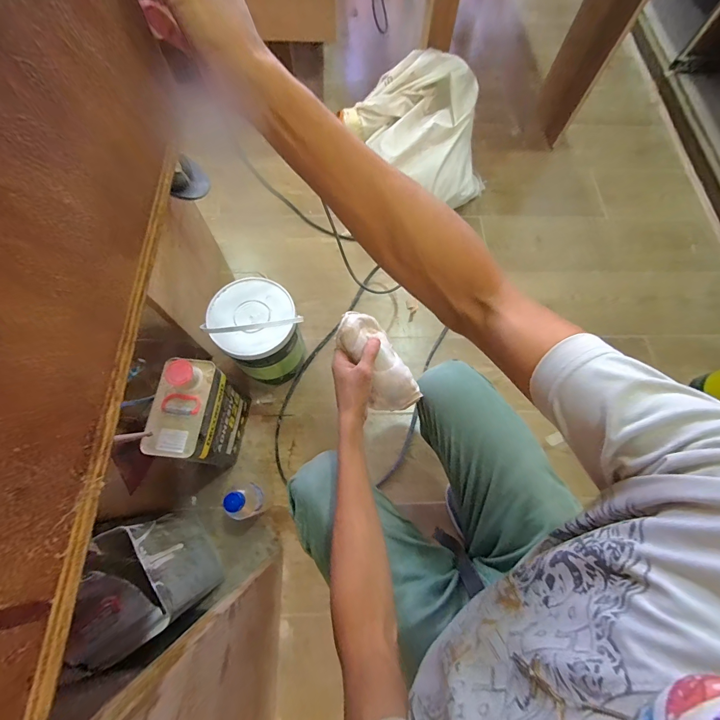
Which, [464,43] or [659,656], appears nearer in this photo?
[659,656]

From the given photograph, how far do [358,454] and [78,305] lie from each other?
0.351m

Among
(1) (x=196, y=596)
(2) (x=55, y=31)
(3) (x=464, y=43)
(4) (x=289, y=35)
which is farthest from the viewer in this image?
(3) (x=464, y=43)

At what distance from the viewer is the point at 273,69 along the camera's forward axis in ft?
0.817

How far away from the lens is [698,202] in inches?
44.23

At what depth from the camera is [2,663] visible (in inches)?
6.10

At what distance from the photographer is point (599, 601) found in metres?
0.200

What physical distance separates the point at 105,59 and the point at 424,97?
0.865 meters

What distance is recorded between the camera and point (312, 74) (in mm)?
1330

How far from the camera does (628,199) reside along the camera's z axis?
3.581ft

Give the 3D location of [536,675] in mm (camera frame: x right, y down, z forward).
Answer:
(104, 186, 199)

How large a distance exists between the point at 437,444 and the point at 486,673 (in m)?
0.305

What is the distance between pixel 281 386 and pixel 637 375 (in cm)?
72.4

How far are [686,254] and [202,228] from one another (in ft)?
4.599

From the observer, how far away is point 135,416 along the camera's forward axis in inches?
24.38

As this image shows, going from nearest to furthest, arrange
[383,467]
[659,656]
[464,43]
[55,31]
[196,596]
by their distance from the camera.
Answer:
[659,656], [55,31], [196,596], [383,467], [464,43]

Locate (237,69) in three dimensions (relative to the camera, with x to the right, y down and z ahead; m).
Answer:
(-0.091, -0.217, 0.252)

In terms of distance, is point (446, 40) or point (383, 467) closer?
point (383, 467)

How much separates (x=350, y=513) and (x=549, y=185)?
118.3 cm

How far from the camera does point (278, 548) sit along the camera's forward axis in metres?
0.720

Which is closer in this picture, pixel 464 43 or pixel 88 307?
pixel 88 307

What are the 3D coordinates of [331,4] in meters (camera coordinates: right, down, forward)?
(-0.099, -1.217, 1.158)

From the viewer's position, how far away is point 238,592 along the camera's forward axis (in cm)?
43.5
